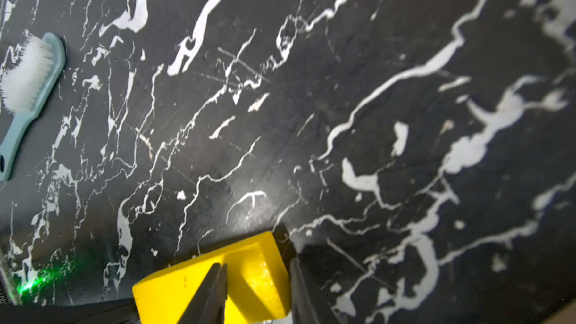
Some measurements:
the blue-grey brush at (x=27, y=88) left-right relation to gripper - Left
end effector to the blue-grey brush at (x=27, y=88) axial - 10.8cm
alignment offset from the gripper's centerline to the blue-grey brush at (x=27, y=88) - 18.5cm to the left, then 5.3cm up
